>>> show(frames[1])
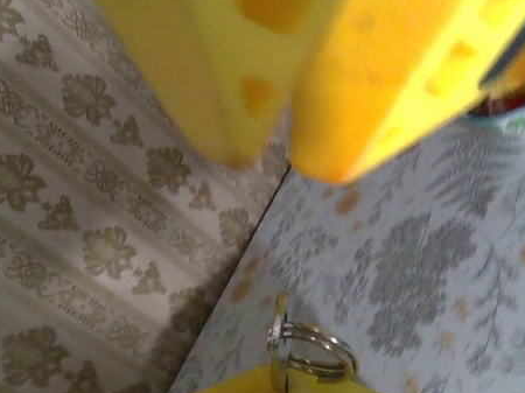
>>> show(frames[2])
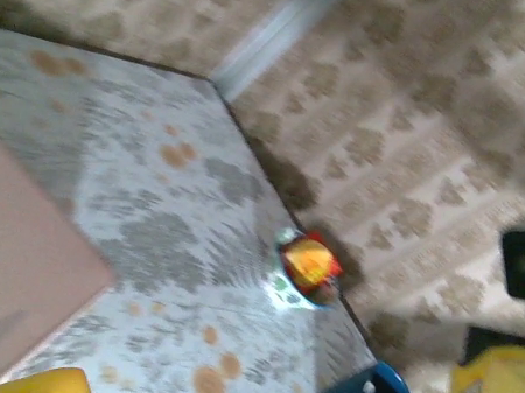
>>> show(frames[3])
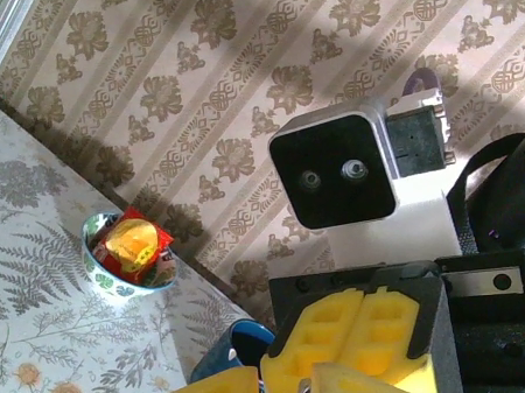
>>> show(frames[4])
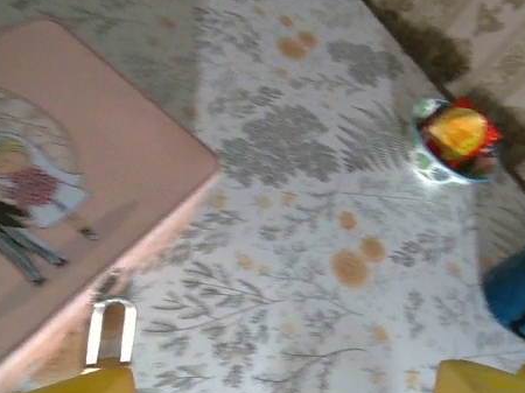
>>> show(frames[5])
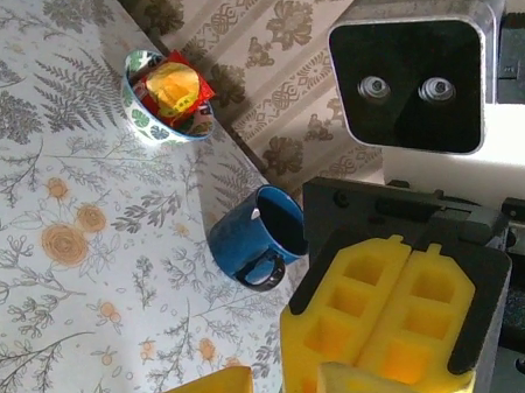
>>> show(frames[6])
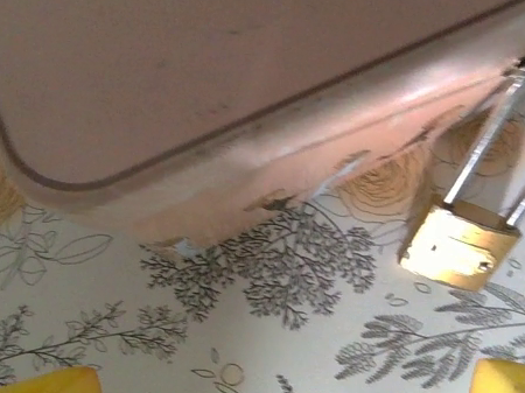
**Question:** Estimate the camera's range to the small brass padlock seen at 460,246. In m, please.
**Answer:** Around 0.140 m.

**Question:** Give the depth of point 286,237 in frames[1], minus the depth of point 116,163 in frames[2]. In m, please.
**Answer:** 0.086 m.

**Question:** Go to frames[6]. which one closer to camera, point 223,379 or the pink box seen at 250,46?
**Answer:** The pink box seen at 250,46.

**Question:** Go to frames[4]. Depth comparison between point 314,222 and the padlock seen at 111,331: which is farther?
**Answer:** Point 314,222.

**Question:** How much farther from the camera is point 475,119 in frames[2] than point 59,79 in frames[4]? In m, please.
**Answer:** 0.353 m.

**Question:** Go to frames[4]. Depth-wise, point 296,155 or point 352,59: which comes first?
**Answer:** Point 296,155.

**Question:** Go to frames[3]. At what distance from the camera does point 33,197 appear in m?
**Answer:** Around 0.579 m.

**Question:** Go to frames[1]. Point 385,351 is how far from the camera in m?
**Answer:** Around 0.372 m.

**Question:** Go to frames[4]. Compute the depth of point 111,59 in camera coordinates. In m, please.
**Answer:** Around 0.464 m.

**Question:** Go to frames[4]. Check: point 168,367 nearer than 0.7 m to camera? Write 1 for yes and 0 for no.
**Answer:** 1

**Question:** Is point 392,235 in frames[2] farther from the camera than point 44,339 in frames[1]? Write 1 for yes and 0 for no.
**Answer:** 1

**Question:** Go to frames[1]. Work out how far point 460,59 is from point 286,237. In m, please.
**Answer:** Around 0.548 m.

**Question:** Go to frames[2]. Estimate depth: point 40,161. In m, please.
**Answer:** Around 0.450 m.

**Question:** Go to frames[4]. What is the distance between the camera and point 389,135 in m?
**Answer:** Around 0.573 m.

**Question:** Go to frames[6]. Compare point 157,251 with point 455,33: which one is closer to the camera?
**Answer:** Point 455,33.

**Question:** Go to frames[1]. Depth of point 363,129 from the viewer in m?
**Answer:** Around 0.075 m.

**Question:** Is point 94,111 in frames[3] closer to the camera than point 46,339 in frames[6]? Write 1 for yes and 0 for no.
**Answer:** 0

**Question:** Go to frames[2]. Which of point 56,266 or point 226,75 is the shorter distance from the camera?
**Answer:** Point 56,266.

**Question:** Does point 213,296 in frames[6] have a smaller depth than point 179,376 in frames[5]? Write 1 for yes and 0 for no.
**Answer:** 1

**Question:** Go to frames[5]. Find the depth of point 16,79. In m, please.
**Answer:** Around 0.443 m.

